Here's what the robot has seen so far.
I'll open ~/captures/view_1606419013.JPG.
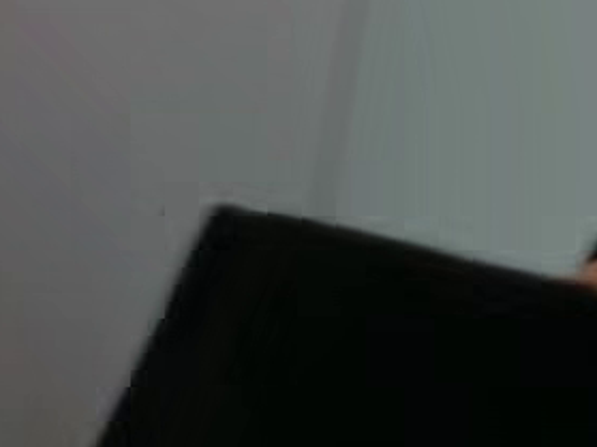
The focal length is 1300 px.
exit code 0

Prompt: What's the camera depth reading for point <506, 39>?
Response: It's roughly 684 millimeters from the lens.

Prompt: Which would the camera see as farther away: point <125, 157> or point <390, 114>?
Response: Looks like point <390, 114>.

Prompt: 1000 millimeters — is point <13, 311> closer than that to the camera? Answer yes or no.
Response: Yes

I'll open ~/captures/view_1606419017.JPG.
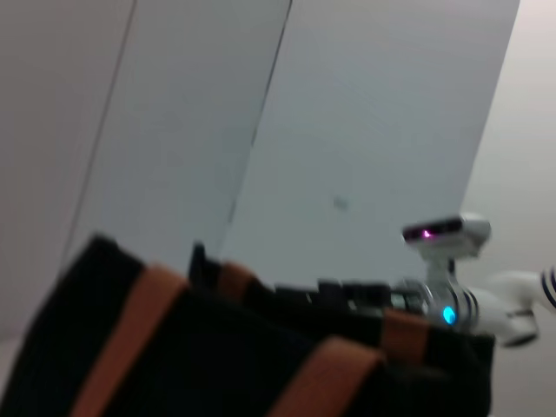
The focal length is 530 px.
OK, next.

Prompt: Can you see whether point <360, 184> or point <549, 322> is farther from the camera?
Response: I think point <549, 322>.

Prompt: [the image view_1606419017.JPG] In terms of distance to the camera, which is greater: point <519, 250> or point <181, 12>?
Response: Probably point <519, 250>.

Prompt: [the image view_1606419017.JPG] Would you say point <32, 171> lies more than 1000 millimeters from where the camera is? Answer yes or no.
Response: No

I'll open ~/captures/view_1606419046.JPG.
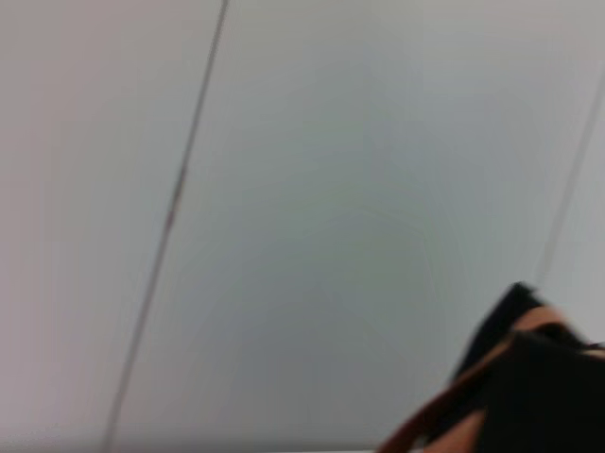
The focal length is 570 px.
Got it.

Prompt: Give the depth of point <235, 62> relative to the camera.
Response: It's roughly 437 millimeters from the lens.

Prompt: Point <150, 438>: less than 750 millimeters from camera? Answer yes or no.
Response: Yes

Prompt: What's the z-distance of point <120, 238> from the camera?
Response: Estimated at 430 millimeters.

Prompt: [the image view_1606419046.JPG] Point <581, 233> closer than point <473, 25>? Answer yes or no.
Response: No

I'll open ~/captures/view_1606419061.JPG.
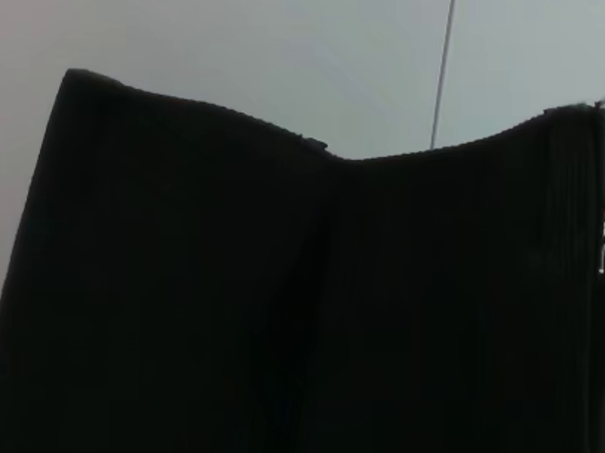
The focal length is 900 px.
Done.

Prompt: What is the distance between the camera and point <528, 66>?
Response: The camera is 684 millimeters from point <528, 66>.

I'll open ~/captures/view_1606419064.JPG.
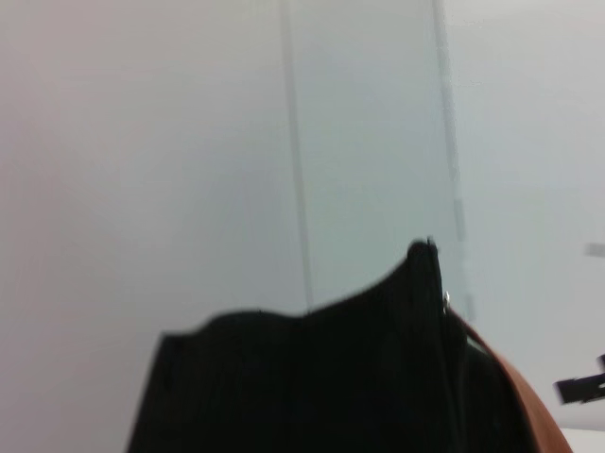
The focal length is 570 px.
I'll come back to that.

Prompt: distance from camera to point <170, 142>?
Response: Depth: 589 millimeters.

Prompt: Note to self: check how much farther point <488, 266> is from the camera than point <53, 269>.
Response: Close to 456 millimeters.

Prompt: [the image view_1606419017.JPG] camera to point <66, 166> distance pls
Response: The depth is 658 millimeters.

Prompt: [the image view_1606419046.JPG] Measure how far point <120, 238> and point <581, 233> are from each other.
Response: Looks like 501 millimeters.

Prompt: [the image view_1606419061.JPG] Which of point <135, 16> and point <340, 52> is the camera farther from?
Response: I think point <340, 52>.

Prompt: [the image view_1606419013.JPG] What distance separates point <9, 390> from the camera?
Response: I'd estimate 515 millimeters.

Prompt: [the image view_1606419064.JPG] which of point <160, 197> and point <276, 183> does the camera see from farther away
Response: My answer is point <276, 183>.

